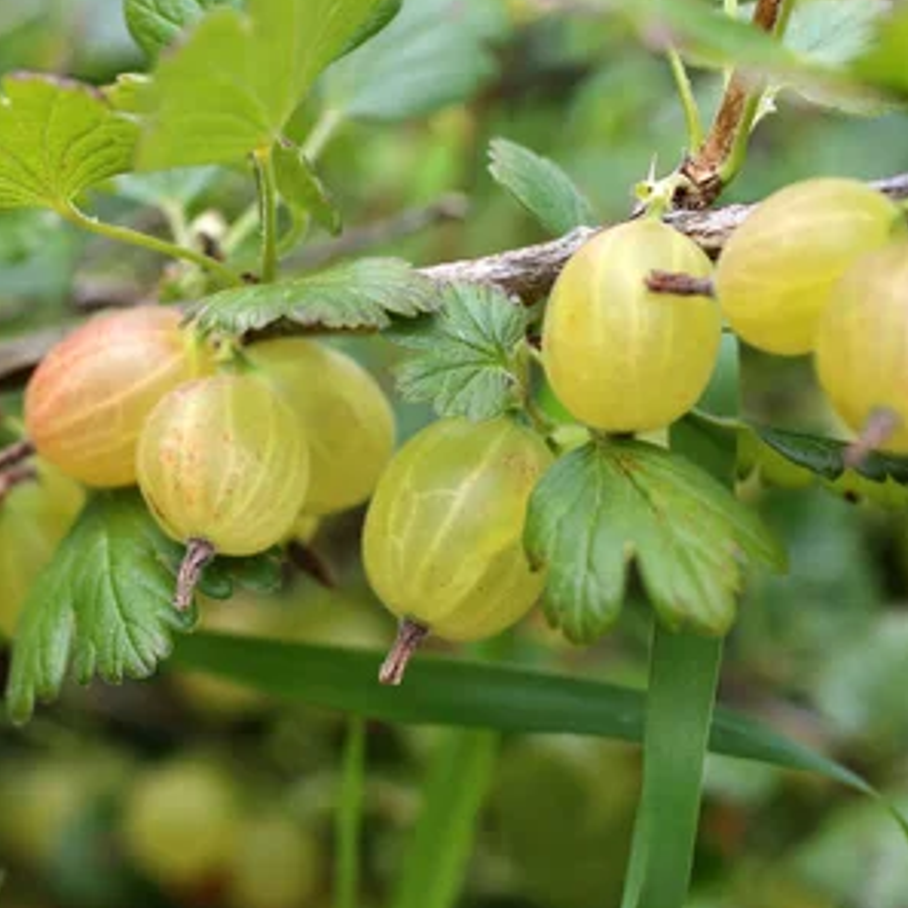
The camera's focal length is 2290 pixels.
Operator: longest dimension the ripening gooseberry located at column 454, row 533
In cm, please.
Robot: 2.5 cm.
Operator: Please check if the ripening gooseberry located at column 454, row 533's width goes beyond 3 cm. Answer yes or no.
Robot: No.
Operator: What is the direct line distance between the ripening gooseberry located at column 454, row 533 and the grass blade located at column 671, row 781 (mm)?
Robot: About 31 mm, straight-line.
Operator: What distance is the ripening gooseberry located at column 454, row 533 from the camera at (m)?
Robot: Looks like 0.207 m.
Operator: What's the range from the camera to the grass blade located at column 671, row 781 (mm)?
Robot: Around 212 mm.
